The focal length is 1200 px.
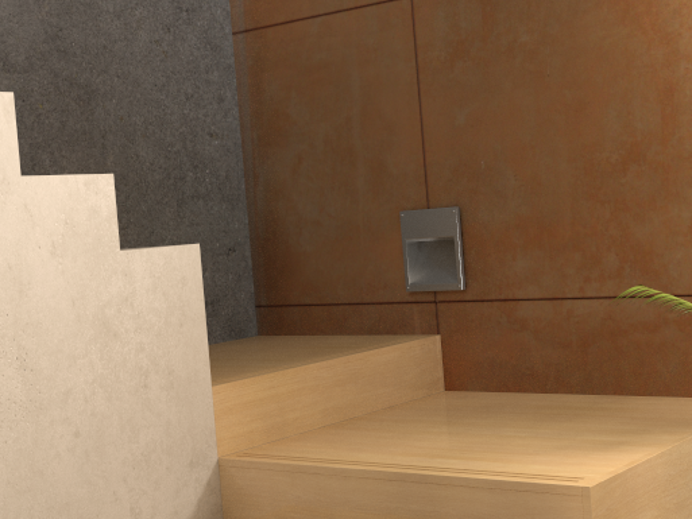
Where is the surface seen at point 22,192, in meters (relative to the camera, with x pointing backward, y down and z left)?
(-2.63, -0.15, 0.69)

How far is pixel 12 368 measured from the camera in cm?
259

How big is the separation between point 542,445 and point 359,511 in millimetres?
459

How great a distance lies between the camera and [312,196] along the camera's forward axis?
4.09 m

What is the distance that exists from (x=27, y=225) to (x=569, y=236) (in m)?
1.58

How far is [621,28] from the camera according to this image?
3316mm

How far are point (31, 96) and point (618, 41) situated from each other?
5.67 ft

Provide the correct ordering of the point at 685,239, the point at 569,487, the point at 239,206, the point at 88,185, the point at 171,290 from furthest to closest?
the point at 239,206
the point at 685,239
the point at 171,290
the point at 88,185
the point at 569,487

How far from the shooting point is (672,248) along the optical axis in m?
3.27

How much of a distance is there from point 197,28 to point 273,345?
1.13 metres

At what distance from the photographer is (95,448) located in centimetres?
275

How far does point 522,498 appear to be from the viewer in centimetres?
247

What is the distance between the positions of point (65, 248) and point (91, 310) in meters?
0.15

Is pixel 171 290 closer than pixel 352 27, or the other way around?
pixel 171 290

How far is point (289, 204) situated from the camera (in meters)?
4.16

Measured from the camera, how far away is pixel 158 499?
9.46 ft

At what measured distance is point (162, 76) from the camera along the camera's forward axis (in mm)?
4014

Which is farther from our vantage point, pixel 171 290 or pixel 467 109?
pixel 467 109

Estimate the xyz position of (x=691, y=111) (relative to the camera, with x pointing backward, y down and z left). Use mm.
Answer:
(-3203, -405, -942)

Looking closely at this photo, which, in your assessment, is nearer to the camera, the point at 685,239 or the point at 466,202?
the point at 685,239

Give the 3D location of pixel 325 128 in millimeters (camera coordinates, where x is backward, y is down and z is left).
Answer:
(-4034, -440, 66)

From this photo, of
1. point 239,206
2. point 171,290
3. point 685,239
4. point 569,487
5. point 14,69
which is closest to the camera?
point 569,487

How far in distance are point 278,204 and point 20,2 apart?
3.59 ft
